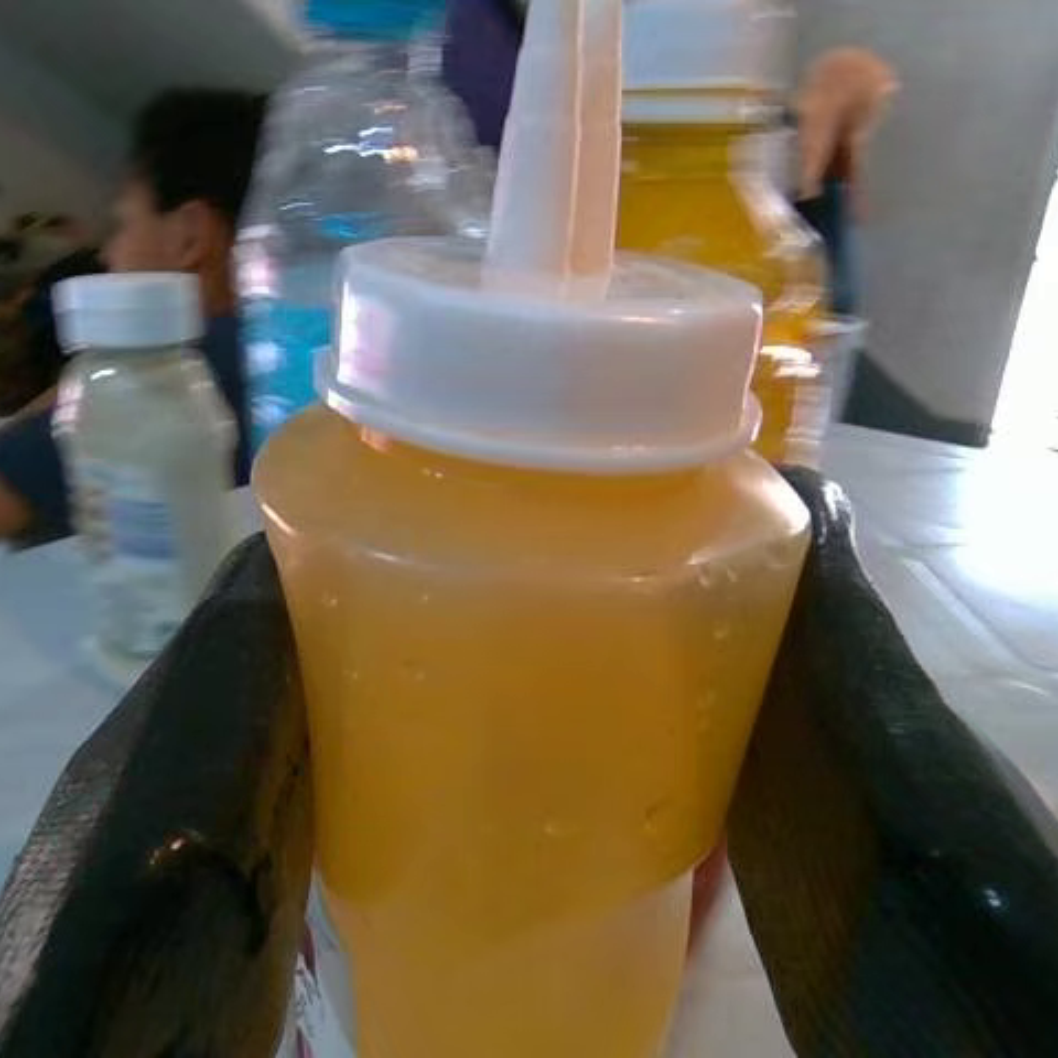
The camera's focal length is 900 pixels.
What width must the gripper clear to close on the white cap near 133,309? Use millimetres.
22 millimetres.

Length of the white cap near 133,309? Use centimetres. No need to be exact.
5 centimetres.

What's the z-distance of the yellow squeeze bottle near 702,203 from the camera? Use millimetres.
140 millimetres.

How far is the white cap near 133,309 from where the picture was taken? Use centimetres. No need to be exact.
27 centimetres.

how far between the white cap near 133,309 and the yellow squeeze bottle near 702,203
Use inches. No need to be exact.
7 inches.

